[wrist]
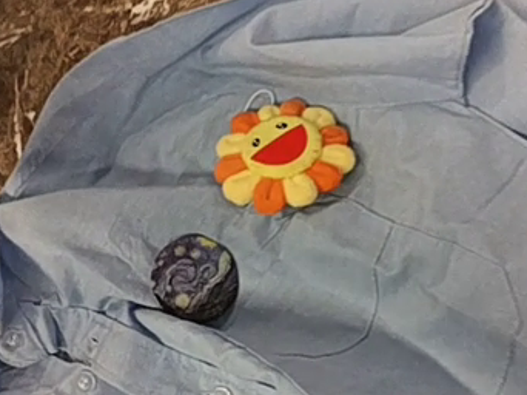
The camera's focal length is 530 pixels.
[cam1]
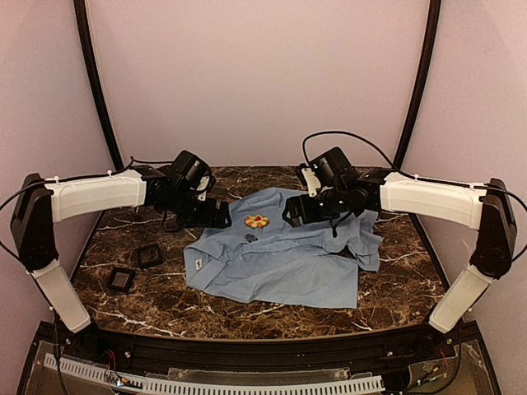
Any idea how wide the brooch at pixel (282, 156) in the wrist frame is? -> 0.069 m.
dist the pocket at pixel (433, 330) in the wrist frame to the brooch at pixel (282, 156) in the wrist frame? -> 0.110 m.
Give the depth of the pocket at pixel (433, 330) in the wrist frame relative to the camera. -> 0.213 m.
